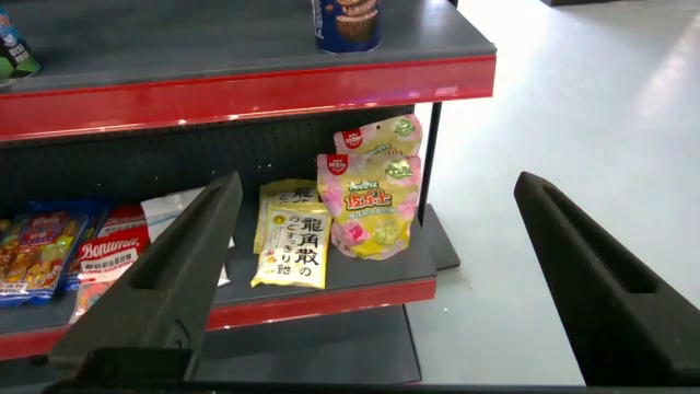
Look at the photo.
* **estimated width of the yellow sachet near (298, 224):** 11.9 centimetres
